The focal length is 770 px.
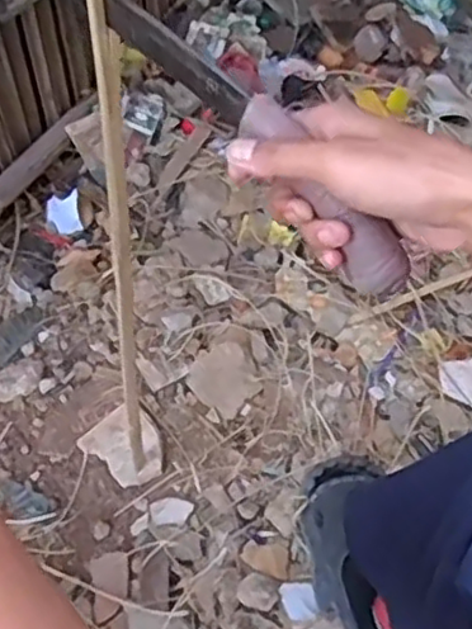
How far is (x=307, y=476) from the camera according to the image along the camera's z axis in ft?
3.35

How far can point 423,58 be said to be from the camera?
1.47 meters

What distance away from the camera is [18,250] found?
126.4 centimetres

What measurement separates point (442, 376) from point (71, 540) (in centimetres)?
55.6

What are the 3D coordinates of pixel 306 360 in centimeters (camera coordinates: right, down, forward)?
(10.1, 6.6, 112.3)

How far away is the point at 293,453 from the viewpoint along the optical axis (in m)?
1.06

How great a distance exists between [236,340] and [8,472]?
366 mm

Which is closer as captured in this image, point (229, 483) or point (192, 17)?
point (229, 483)

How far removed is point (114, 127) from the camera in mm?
566

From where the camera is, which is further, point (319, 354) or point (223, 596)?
point (319, 354)

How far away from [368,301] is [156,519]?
451 mm

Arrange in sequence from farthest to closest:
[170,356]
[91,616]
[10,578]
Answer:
[170,356]
[91,616]
[10,578]

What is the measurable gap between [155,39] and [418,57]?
1.13 metres

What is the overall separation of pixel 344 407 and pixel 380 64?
0.74 m

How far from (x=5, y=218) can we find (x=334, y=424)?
66.0 cm

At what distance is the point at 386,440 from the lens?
3.507 ft

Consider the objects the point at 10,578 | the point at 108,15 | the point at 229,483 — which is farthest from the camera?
the point at 229,483

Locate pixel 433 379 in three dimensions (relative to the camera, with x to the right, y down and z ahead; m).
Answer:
(0.279, 0.091, 1.117)

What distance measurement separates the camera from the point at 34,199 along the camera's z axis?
133.3cm

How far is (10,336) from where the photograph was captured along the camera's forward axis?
46.81 inches

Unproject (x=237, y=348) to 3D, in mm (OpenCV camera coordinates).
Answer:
(2, 48, 1127)

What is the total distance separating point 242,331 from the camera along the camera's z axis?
114.5 centimetres

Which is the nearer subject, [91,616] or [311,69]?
[91,616]
